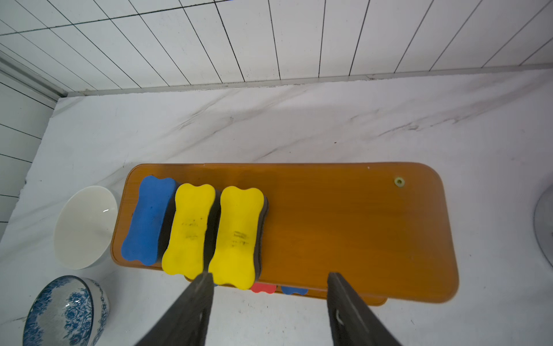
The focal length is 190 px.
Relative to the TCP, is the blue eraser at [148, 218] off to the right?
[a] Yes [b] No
[b] No
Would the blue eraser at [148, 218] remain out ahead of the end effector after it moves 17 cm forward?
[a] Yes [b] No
[b] No
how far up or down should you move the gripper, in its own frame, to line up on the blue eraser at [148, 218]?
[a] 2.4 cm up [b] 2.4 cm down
[b] 2.4 cm down
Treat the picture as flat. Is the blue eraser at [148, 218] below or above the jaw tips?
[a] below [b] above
[b] above
